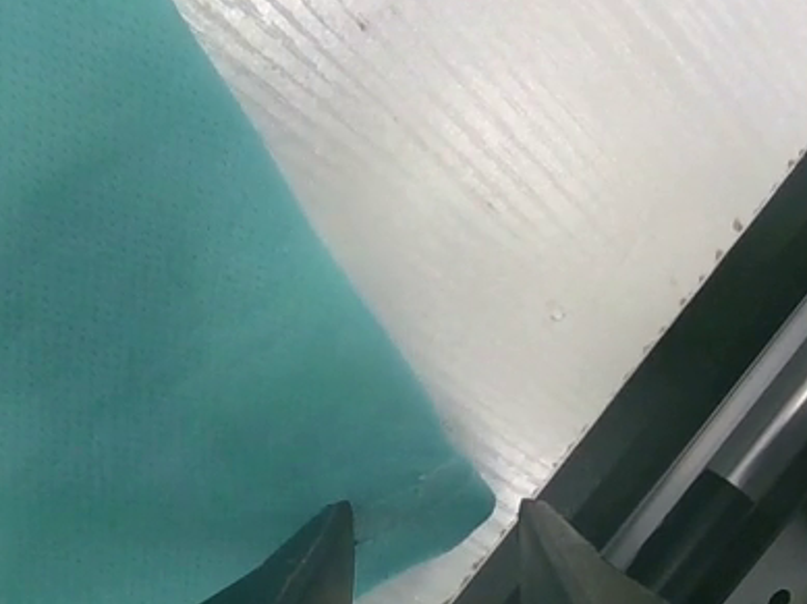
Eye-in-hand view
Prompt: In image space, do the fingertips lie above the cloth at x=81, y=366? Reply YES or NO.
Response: NO

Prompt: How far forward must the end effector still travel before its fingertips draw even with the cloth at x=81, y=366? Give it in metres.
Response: 0.007

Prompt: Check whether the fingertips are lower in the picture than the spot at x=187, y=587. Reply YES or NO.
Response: NO

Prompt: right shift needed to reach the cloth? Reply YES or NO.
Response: NO

